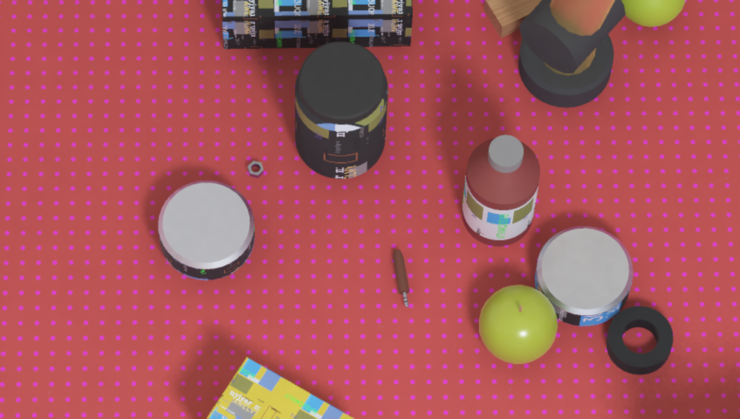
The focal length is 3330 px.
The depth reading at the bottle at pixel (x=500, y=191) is 9.4 feet.
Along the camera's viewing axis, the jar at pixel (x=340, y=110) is 9.4 feet out.
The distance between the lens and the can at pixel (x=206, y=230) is 9.6 feet.
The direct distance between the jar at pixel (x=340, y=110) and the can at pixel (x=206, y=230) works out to 0.5 feet.
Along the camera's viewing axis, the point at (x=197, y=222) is 9.6 feet out.
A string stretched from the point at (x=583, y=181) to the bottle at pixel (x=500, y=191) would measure 0.5 feet.
